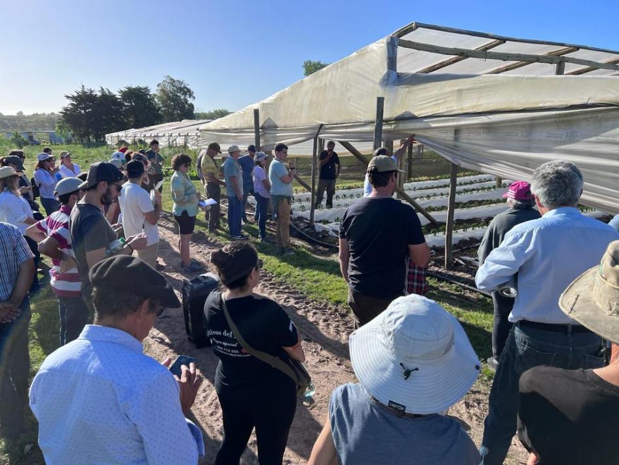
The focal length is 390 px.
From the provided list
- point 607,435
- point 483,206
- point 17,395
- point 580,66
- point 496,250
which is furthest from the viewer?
point 483,206

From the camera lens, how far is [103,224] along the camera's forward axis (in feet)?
9.77

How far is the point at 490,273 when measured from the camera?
2160 millimetres

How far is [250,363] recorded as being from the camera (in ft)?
6.56

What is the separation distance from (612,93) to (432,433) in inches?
143

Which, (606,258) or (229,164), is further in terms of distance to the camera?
(229,164)

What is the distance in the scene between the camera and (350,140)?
20.8 feet

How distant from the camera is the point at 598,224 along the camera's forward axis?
2.03 meters

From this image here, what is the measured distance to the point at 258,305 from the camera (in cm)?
197

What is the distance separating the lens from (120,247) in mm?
3135

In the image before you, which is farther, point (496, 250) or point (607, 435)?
point (496, 250)

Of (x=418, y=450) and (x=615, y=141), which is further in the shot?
(x=615, y=141)

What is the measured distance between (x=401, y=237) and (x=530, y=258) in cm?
88

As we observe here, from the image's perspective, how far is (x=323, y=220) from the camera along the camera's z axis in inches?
345

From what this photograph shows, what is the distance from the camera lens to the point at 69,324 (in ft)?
10.8

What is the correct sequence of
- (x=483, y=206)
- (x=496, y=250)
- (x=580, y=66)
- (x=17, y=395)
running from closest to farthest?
1. (x=496, y=250)
2. (x=17, y=395)
3. (x=580, y=66)
4. (x=483, y=206)

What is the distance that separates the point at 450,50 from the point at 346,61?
5.31 feet

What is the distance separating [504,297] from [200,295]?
300 cm

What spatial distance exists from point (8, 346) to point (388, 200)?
302cm

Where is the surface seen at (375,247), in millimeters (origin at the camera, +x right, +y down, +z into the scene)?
(477, 110, 2814)

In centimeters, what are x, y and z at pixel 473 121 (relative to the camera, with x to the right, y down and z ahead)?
(184, -124, 432)

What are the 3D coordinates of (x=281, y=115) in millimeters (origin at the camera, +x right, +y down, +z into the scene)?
(-581, -2420, 7984)

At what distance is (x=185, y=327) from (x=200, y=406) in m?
1.31
